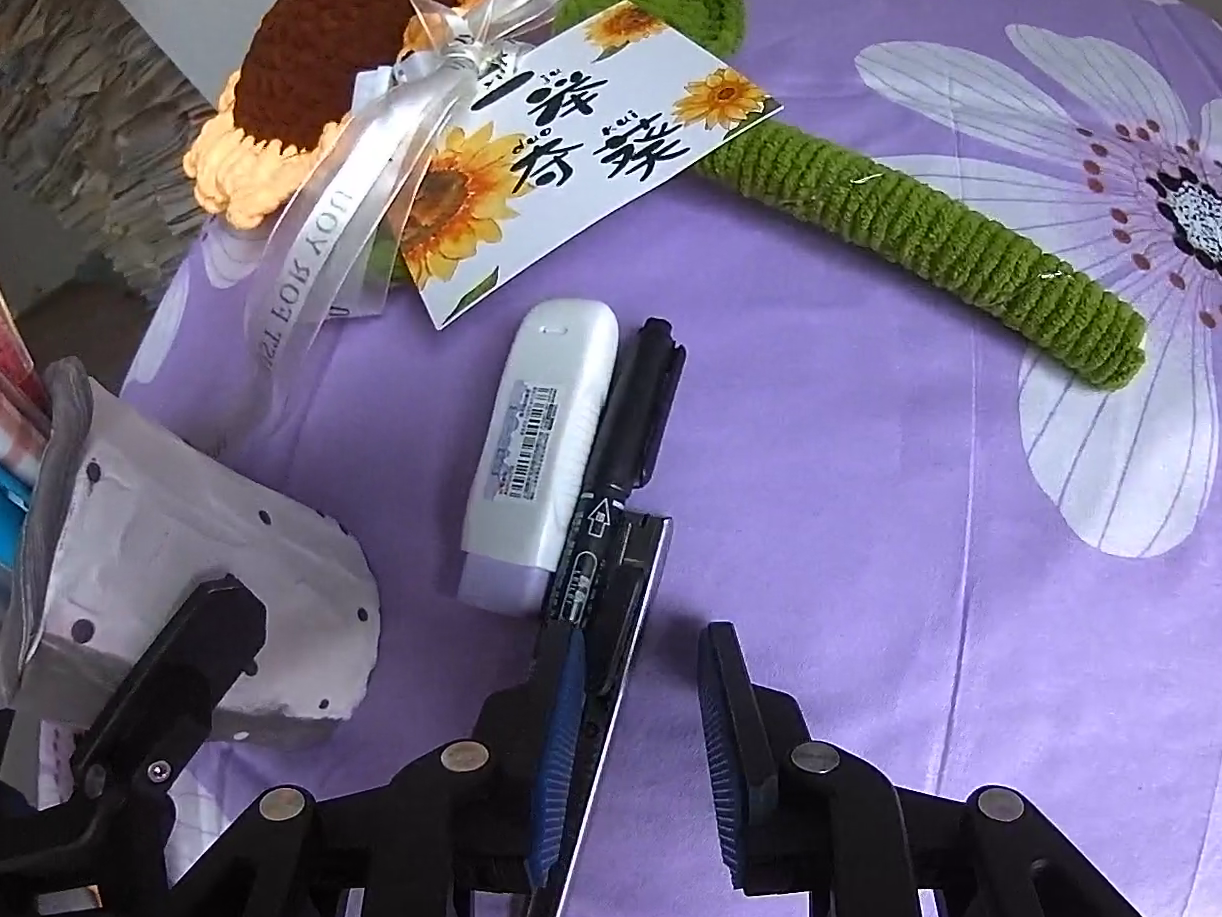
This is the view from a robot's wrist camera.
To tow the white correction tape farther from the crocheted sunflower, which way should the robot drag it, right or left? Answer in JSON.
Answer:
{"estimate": "right"}
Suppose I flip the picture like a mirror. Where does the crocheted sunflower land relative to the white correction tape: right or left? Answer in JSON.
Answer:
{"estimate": "right"}
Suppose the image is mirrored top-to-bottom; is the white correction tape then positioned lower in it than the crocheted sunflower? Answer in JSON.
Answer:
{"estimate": "no"}
